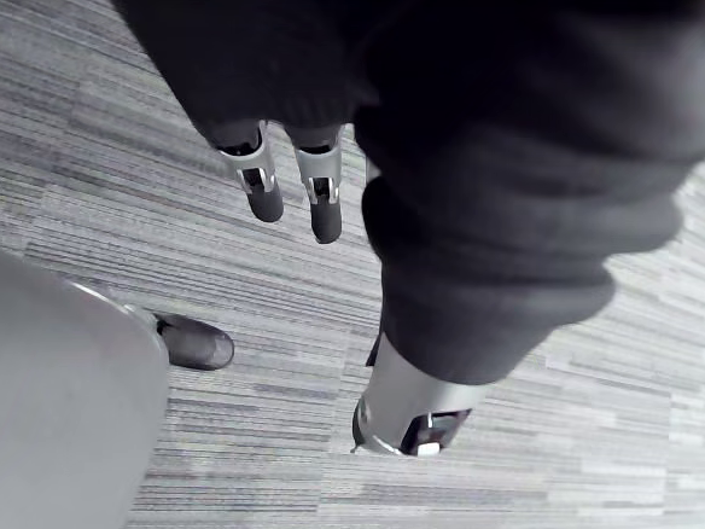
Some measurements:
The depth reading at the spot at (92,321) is 174 millimetres.
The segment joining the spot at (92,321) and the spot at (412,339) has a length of 158 millimetres.
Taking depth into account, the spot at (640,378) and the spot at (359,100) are 1021 millimetres apart.
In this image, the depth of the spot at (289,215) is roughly 577 millimetres.
